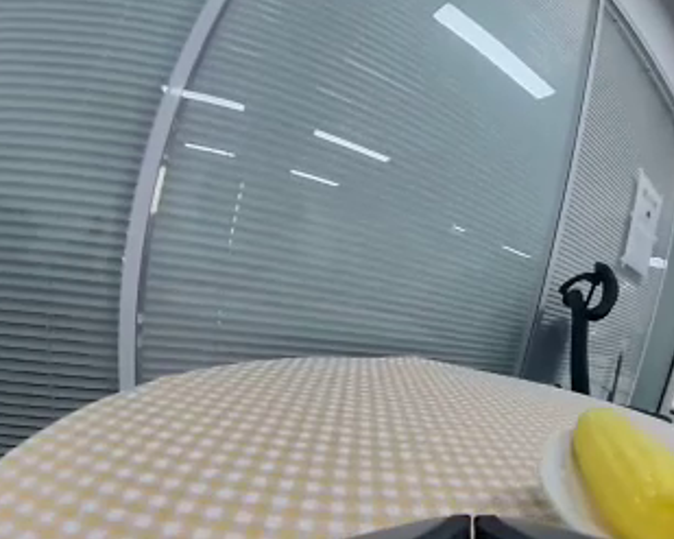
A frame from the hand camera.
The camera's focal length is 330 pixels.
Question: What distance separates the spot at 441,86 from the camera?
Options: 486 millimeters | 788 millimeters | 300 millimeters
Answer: 788 millimeters

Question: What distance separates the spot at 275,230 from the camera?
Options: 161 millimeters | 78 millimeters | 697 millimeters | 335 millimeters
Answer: 697 millimeters

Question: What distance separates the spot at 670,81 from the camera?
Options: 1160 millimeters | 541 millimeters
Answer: 1160 millimeters

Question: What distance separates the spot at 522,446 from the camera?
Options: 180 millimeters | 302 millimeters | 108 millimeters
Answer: 302 millimeters

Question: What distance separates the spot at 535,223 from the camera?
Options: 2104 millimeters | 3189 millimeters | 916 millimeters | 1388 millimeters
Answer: 916 millimeters

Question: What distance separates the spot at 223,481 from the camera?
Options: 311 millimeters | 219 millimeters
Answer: 219 millimeters

